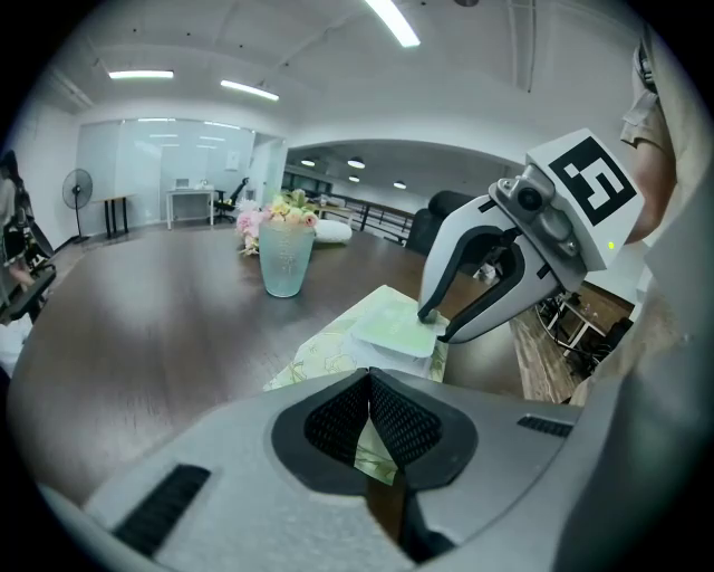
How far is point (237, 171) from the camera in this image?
10.542 feet

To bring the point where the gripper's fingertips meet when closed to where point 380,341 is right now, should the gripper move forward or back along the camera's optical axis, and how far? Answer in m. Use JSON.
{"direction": "forward", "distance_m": 0.020}

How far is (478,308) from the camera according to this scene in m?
0.108

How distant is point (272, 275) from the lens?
0.730 feet

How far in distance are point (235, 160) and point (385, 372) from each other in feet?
17.619

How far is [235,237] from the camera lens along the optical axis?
16.23 inches

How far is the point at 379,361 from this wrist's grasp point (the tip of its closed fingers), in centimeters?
2.1

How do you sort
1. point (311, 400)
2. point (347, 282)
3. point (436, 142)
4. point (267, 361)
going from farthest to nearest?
point (436, 142)
point (347, 282)
point (267, 361)
point (311, 400)

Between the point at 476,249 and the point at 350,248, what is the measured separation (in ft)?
1.613

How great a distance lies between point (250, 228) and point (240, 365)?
1.068ft

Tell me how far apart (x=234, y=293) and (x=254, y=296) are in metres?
0.032

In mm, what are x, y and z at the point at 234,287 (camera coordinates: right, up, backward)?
(-196, -3, -226)

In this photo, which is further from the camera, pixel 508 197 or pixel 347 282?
pixel 347 282

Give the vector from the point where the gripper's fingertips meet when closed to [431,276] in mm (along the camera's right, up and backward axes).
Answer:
(46, 61, -17)

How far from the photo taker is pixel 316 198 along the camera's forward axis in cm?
244.3

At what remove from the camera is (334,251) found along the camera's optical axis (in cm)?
50.8

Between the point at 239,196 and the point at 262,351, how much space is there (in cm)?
502.4

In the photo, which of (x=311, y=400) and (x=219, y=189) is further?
(x=219, y=189)

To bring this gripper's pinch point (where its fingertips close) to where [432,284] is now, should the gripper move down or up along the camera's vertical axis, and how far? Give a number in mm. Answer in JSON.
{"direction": "up", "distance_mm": 54}

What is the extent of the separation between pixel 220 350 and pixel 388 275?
390 millimetres

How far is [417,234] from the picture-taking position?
3.218ft

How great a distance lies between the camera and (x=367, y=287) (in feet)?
1.143

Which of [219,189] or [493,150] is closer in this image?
[493,150]

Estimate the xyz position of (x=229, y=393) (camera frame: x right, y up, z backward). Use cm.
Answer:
(-10.9, -8.9, -10.4)

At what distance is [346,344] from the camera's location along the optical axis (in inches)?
5.23

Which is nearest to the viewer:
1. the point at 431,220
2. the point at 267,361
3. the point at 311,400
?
the point at 311,400

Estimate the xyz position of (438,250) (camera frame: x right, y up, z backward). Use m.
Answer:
(0.062, 0.028, -0.127)
